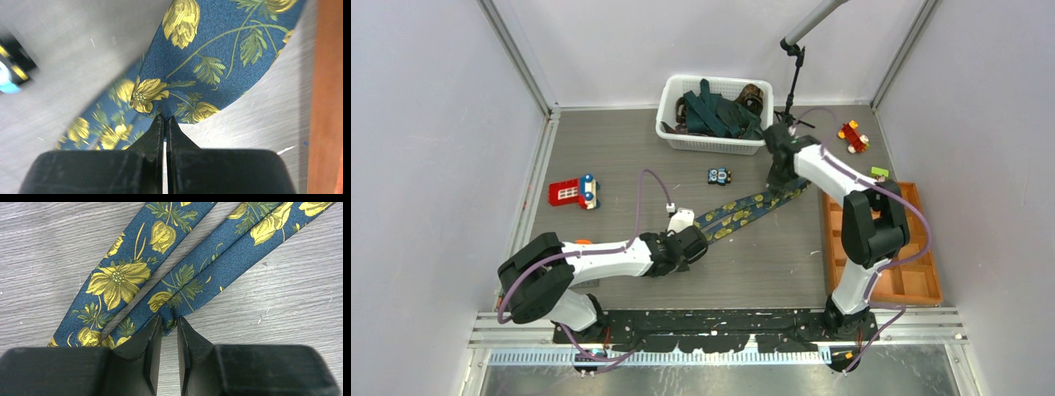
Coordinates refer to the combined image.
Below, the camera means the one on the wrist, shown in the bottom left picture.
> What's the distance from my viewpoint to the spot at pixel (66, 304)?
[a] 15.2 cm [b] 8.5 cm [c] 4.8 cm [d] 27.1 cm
[a] 15.2 cm
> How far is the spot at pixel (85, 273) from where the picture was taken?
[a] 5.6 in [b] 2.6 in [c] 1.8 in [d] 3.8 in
[a] 5.6 in
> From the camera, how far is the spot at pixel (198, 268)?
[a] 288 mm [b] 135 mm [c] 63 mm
[b] 135 mm
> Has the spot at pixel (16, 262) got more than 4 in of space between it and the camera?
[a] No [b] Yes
[b] Yes
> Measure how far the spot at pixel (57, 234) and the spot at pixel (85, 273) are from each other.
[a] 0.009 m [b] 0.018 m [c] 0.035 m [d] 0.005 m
[c] 0.035 m
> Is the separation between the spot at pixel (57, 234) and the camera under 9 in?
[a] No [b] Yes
[b] Yes
